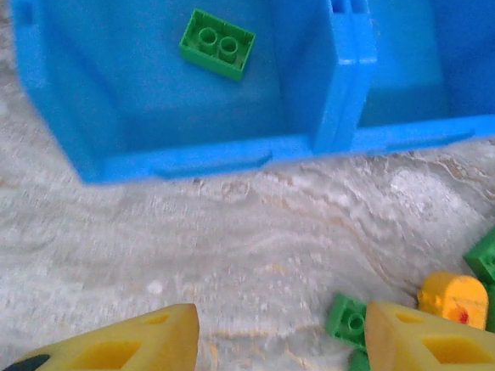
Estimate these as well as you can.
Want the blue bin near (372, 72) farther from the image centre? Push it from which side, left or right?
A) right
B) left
B) left
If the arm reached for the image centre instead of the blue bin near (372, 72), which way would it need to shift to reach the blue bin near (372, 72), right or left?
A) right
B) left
A) right
